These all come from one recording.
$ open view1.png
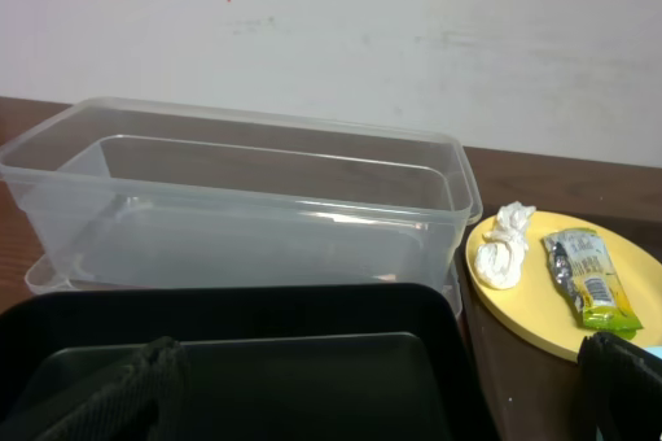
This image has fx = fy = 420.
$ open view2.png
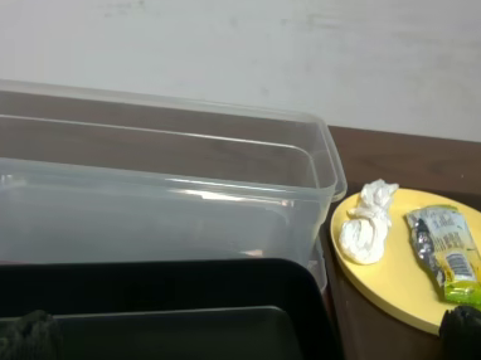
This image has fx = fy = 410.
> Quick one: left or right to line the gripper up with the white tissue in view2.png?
Right
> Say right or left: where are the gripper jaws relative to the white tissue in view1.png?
Left
